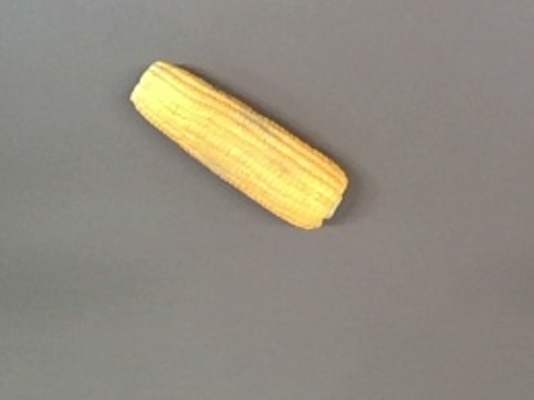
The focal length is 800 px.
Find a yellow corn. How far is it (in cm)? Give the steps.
Pixel: (269, 163)
Edges: (141, 81), (334, 207)
Span in pixels = √((334 − 141)² + (207 − 81)²) = 230 px
Physical span ≈ 15.1 cm
Depth = focal length × physical span ÷ span in pixels = 800 × 15.1 ÷ 230 = 52.5 cm
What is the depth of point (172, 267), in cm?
58.3
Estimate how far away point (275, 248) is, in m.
0.578
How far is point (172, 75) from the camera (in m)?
0.526
